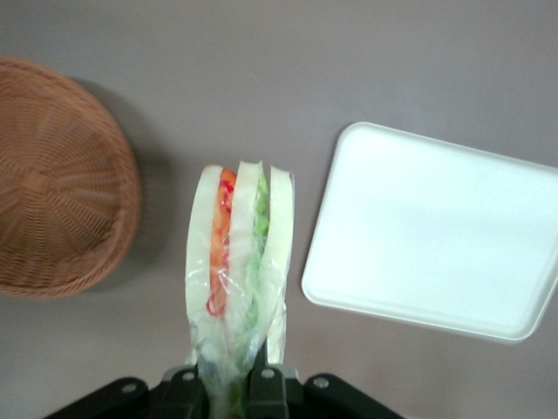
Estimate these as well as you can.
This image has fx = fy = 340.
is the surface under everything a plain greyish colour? yes, it's a plain greyish surface.
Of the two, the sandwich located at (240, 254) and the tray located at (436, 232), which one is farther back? the tray
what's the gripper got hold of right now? it's holding a sandwich in clear plastic wrap.
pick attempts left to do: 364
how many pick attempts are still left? 364 pick attempts
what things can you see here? there's a round woven basket, a wrapped sandwich, a white rectangular tray and the black gripper.
